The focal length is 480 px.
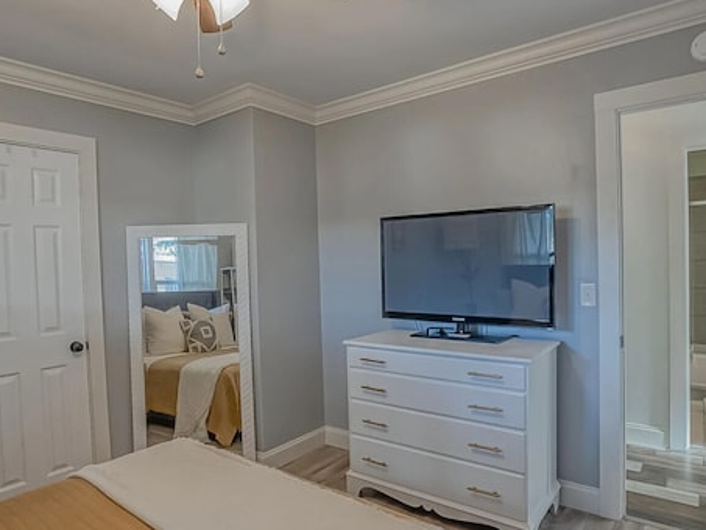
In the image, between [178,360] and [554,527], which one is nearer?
[554,527]

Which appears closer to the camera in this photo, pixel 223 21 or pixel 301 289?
pixel 223 21

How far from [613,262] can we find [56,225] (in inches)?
116

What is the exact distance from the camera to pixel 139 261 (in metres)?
2.93

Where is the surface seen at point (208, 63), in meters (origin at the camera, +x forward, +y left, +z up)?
(2.58, 0.79, 1.09)

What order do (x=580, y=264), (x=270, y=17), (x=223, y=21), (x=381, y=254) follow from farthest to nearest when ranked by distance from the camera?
(x=381, y=254)
(x=580, y=264)
(x=270, y=17)
(x=223, y=21)

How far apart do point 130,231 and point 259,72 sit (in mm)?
1251

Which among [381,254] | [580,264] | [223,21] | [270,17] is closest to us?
[223,21]

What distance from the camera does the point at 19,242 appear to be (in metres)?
2.45

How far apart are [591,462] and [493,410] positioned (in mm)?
724

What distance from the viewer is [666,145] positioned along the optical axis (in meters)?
3.37

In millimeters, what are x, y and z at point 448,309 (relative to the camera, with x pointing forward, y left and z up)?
(2732, -522, -250)

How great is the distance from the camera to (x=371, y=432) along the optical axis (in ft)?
8.61

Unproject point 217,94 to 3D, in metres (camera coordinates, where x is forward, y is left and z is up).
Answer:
(3.05, 0.88, 1.09)

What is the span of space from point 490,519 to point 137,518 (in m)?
1.64

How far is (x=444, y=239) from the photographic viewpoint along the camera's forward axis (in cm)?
272

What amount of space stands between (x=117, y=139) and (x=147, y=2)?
3.87 feet

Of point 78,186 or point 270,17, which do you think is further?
point 78,186

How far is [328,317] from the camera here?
3494mm

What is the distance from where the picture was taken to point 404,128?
10.3 feet

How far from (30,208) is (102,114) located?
0.73m

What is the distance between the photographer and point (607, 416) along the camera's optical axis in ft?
8.18

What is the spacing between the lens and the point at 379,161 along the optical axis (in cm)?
324
